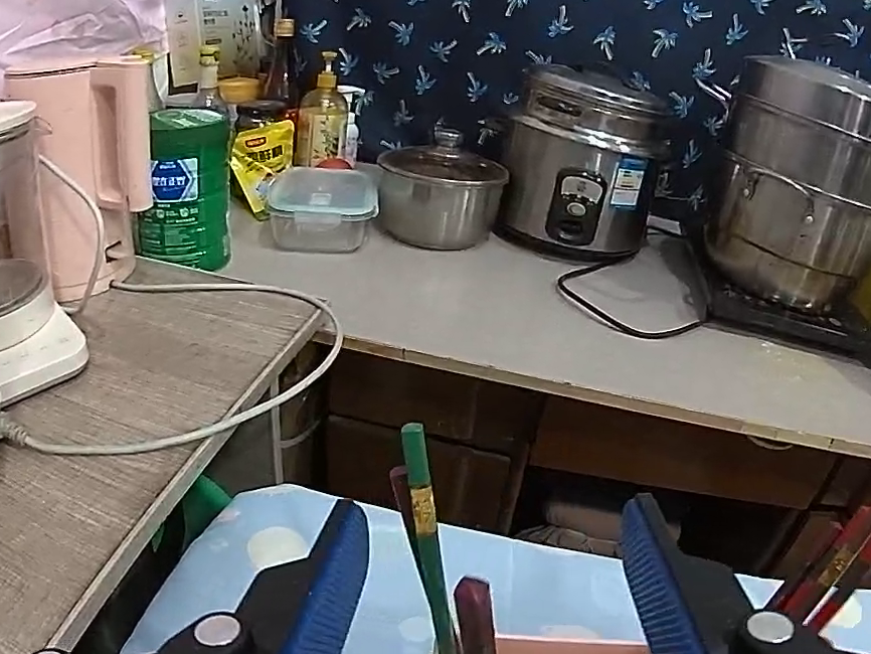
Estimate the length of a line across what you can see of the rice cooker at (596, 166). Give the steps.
Physical span ≈ 22.3 cm
Endpoints: (506, 147), (657, 179)
Span in pixels = √((657 − 506)² + (179 − 147)²) = 154 px
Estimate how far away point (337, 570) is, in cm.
9.7
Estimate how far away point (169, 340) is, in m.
0.511
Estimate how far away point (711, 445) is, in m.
0.740
